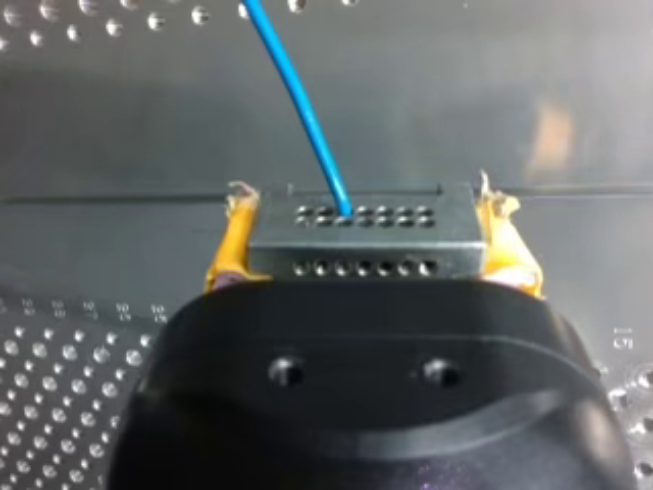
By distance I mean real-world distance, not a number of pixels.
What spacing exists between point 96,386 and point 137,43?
0.176 metres

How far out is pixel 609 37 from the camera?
18.8 centimetres

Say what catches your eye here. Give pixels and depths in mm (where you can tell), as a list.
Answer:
- thin blue cable (309, 113)
- grey metal connector (364, 268): 119 mm
- perforated metal tabletop (7, 407): 357 mm

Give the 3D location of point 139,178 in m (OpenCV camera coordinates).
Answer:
(-0.081, -0.029, 0.268)

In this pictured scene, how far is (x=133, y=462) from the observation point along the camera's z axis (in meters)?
0.074

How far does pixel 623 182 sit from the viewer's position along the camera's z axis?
200 mm

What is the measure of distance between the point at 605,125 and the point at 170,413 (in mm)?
174

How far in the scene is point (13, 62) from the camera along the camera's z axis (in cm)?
27.2

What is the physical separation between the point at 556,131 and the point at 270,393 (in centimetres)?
16.3

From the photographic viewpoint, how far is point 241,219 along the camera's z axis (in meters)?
0.135

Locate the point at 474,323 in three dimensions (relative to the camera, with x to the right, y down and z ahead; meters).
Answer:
(0.020, 0.011, 0.083)

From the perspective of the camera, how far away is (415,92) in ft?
0.704

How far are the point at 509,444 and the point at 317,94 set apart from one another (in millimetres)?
179

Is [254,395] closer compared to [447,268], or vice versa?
[254,395]

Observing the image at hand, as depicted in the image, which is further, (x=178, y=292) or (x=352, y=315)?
(x=178, y=292)

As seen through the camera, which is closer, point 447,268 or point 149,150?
point 447,268

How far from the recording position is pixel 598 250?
210 mm

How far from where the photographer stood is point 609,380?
22.3cm
